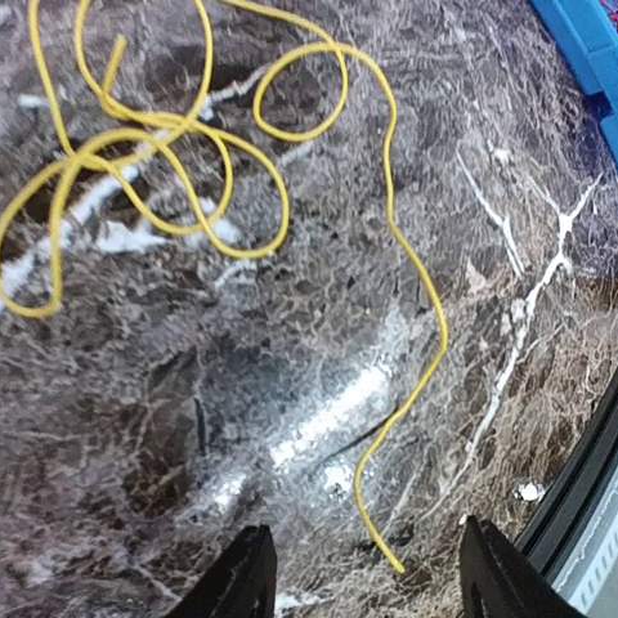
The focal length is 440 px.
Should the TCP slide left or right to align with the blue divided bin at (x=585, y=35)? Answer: right
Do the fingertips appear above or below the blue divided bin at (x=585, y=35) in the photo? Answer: below
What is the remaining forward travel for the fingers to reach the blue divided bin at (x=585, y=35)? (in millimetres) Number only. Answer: 278
